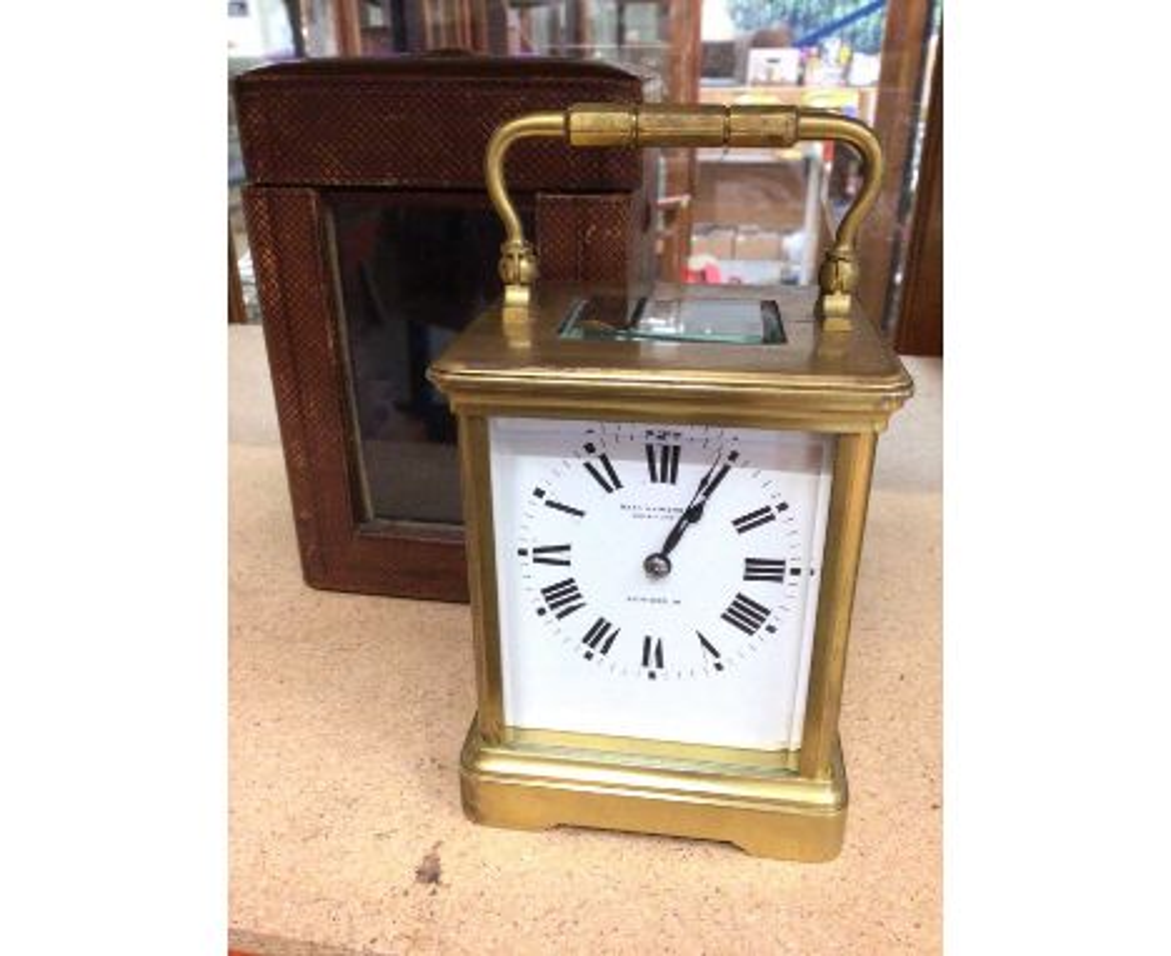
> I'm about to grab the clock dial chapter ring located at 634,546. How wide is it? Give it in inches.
Best guess: 2 in.
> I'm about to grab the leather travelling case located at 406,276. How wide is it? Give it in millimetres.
Looks like 111 mm.
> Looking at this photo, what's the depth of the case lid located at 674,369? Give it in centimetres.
Roughly 28 cm from the viewpoint.
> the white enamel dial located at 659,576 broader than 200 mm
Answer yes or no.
no
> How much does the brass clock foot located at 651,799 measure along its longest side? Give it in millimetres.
90 mm or so.
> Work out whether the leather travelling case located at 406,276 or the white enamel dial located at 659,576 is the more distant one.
The leather travelling case, I'd say.
